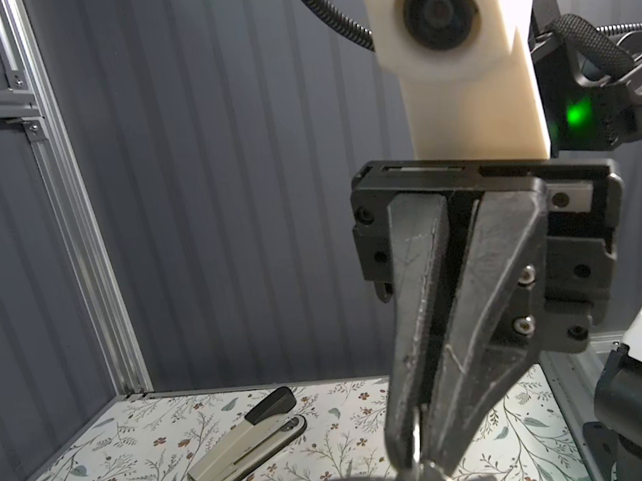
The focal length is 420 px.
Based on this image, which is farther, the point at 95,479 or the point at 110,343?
the point at 110,343

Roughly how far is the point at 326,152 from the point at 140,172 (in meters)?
0.30

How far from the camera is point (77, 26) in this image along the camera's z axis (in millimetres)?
710

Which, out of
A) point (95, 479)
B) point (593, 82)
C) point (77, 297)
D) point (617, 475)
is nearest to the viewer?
point (593, 82)

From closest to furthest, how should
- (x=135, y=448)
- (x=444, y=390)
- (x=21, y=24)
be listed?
(x=444, y=390) → (x=135, y=448) → (x=21, y=24)

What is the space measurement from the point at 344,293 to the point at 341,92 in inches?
11.94

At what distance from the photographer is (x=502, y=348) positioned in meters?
0.14

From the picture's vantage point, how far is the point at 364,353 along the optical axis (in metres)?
0.75

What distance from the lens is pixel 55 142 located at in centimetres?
74.6

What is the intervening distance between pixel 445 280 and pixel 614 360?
0.32 m

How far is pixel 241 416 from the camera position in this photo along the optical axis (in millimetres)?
667

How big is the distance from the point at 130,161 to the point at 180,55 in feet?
0.58

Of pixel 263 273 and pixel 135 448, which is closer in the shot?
pixel 135 448

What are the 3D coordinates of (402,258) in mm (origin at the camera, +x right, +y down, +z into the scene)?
(27, 5, 132)

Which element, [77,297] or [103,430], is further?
[77,297]

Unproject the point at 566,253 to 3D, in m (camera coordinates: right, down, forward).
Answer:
(0.093, 0.004, 0.143)

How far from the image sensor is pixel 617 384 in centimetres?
33.5

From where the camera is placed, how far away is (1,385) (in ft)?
2.19

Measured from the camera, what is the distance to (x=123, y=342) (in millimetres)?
837

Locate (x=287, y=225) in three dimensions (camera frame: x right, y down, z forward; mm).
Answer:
(-44, -21, 717)

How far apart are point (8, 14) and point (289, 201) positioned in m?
0.44

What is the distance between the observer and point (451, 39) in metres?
0.11

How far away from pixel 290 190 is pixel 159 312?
1.063 ft
